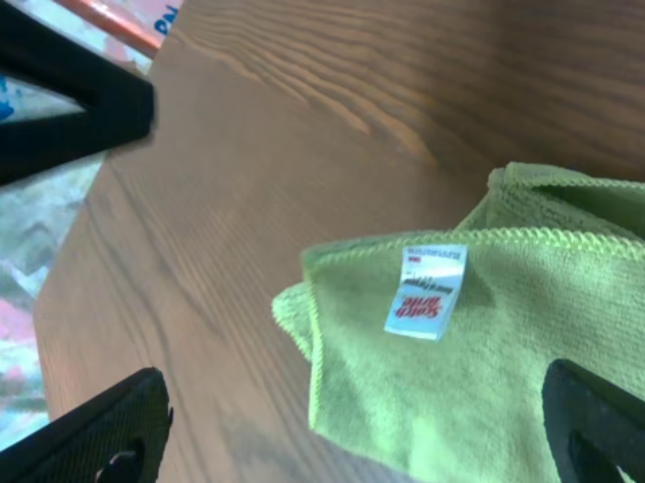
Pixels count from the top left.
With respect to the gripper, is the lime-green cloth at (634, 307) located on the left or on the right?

Going by the photo, right.

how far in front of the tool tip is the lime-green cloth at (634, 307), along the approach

3.8cm from the fingertips.

